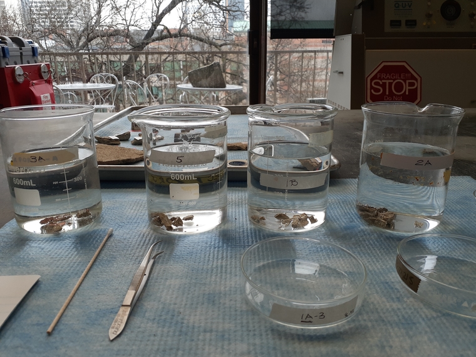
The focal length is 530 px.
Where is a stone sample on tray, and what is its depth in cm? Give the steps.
Position in the image: (117, 155)
Opposite edges: (96, 153), (143, 156)
Apparent size = √((143 - 96)² + (156 - 153)²) = 47 px
Actual size ≈ 6.1 cm
Distance = focal length × actual size / apparent size = 530 × 6.1 / 47 = 68.8 cm
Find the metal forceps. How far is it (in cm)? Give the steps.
Position in the image: (133, 293)
Opposite edges: (110, 339), (159, 240)
Apparent size = √((159 - 110)² + (339 - 240)²) = 110 px
Actual size ≈ 8.5 cm
Distance = focal length × actual size / apparent size = 530 × 8.5 / 110 = 41.0 cm
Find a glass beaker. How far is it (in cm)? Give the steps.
Position in the image: (406, 164)
Opposite edges: (393, 230), (416, 105)
Apparent size = √((416 - 393)² + (230 - 105)²) = 127 px
Actual size ≈ 12.3 cm
Distance = focal length × actual size / apparent size = 530 × 12.3 / 127 = 51.3 cm
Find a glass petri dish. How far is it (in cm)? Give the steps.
Position in the image: (302, 282)
Opposite edges: (241, 269), (364, 293)
Apparent size = √((364 - 241)² + (293 - 269)²) = 125 px
Actual size ≈ 10.0 cm
Distance = focal length × actual size / apparent size = 530 × 10.0 / 125 = 42.4 cm
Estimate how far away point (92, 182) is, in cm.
52.2
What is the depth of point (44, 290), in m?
0.420
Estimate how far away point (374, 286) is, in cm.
42.6
